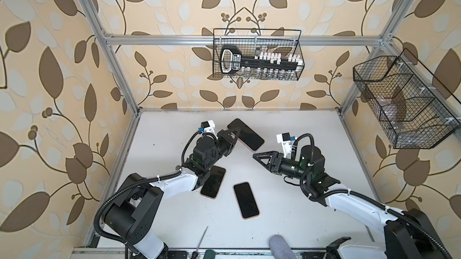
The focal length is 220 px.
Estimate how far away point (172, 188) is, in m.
0.553
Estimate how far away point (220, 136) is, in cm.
75.4
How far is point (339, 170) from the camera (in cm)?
98.9
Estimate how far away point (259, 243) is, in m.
0.790
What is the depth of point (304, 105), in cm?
123.8
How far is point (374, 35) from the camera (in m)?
0.928
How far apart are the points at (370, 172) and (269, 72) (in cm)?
68.2
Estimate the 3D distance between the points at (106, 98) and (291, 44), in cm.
87.1
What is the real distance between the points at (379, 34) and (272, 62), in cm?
50.9
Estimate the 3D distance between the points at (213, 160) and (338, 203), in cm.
38.4
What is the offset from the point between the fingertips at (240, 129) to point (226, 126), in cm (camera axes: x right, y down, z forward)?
-5.1, -1.1, -0.8
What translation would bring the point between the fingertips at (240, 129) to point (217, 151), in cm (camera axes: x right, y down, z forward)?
-8.2, 7.3, -9.0
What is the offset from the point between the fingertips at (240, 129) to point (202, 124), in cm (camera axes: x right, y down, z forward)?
-14.3, -2.1, -2.0
